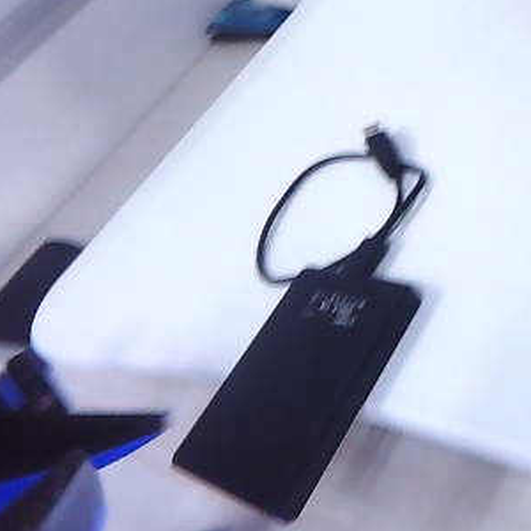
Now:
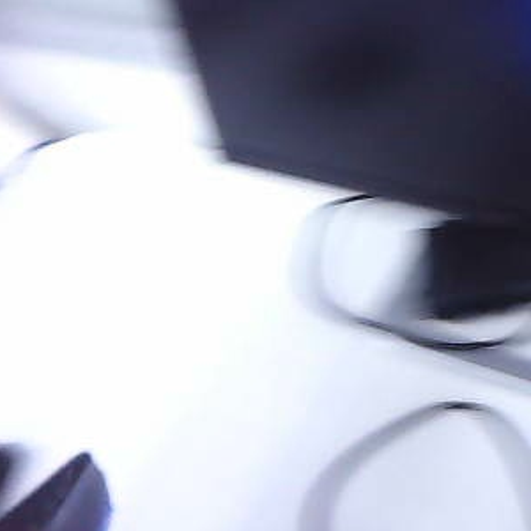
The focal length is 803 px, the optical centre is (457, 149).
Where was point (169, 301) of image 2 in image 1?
[457, 17]
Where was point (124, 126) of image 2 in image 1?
out of view
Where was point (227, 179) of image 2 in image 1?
out of view
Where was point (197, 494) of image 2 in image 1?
[510, 127]
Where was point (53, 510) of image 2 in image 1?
on the gripper
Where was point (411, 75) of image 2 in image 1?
out of view
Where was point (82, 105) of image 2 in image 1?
out of view
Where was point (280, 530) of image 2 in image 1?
out of view
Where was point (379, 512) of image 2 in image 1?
out of view
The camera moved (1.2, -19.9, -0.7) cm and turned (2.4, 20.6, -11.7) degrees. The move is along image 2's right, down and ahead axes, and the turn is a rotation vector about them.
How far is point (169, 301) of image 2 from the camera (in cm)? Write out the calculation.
Same point in image 1: (457, 17)
Lens distortion: small
Without the rotation = (457, 17) rotated by (-2.4, -20.6, 11.7) degrees = (184, 17)
Disparity in y = 17 - 301 = -284 px
Pixels from centre = 17 - 149 = -132 px
Depth = (focal length * move down - pixels from centre * move ahead) / disparity = (803 * (-19.9) - (-132) * (-0.7)) / (-284) = (-15979.7 - 92.4) / (-284) = -16072.1 / (-284) = 56.6 cm
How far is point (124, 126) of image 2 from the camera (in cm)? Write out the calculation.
Same point in image 1: out of view, so can't triangulate
Depth by eye ~ 71.7 cm
